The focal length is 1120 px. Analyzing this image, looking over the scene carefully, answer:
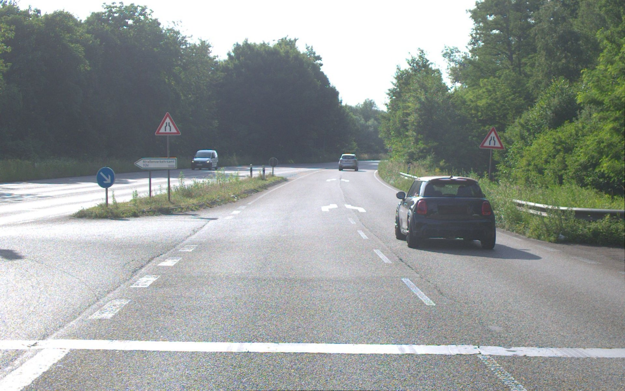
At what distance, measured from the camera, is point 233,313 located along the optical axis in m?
11.8

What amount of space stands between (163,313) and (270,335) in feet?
5.80

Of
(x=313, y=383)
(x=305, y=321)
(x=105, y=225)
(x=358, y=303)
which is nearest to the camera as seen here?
(x=313, y=383)

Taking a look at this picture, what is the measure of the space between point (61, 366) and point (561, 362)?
4.02m

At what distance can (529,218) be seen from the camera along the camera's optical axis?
28.2 meters

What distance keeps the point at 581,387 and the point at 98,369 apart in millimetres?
3588

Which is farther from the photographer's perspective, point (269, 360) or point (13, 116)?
point (13, 116)

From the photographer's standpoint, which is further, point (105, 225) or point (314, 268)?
point (105, 225)

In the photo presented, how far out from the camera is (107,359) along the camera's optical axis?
29.2 feet

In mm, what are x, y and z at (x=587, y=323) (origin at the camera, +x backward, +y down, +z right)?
(-11590, 1359, 2876)

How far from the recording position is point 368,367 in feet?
28.6

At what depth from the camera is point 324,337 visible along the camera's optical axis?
10.3 metres

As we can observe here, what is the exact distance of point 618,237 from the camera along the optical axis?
2397 centimetres

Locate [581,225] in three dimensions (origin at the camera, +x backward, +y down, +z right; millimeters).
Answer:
(-24904, 763, 6057)

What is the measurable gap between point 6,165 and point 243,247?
137 ft

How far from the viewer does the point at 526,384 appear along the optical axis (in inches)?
321

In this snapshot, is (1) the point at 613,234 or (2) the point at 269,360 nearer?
(2) the point at 269,360

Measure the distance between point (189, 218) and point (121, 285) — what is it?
1615 centimetres

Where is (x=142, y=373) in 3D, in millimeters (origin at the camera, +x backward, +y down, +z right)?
(-8347, 1348, -1258)

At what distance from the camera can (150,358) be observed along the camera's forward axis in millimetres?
9006

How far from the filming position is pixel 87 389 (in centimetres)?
768

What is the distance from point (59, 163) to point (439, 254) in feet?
171

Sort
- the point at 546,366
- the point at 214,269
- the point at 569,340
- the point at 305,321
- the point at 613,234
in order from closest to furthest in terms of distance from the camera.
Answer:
the point at 546,366
the point at 569,340
the point at 305,321
the point at 214,269
the point at 613,234
